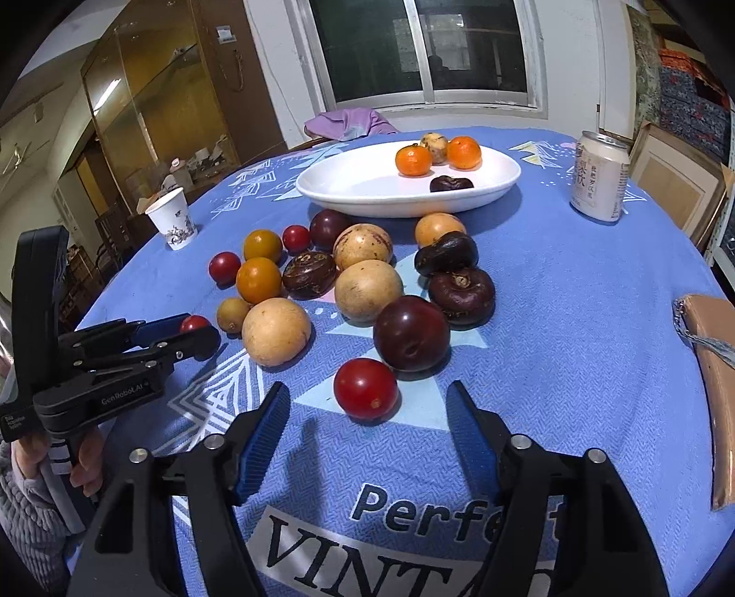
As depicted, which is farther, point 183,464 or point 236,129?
point 236,129

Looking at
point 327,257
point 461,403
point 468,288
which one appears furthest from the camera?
point 327,257

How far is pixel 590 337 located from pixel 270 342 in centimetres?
19.7

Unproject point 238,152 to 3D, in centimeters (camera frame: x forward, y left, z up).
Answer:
(104.0, 59.8, 73.3)

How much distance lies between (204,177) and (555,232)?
1.477 m

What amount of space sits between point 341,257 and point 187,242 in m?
0.325

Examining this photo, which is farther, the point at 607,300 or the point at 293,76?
the point at 293,76

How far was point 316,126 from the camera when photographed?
1.019m

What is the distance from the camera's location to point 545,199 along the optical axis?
0.258 meters

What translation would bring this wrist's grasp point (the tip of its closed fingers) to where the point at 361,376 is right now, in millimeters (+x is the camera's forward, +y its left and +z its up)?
(-3, 4, 8)

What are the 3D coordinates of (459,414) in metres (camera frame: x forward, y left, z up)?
(0.102, -0.035, -0.040)

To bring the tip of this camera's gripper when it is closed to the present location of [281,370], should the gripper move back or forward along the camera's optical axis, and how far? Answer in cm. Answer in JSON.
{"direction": "forward", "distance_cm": 4.2}

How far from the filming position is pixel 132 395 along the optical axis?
0.103m

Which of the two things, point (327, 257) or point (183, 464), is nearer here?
point (183, 464)

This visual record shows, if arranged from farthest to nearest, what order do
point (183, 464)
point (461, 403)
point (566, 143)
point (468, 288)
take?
point (566, 143) > point (468, 288) > point (461, 403) > point (183, 464)

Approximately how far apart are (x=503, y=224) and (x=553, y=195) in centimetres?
11.2

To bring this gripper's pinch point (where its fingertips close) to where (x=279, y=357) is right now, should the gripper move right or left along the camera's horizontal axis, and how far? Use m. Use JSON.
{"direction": "left", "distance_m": 0.055}

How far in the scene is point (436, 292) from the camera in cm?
16.7

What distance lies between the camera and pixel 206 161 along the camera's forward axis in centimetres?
131.2

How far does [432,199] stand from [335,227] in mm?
87

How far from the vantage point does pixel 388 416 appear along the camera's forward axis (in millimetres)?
136

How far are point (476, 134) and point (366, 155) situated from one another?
0.270 m

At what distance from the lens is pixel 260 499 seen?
0.373 ft

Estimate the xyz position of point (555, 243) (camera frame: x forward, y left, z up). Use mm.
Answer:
(204, -163, 61)

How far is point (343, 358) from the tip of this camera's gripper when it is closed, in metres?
0.044

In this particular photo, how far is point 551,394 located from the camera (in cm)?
12.2

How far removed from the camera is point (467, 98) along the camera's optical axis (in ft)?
3.419
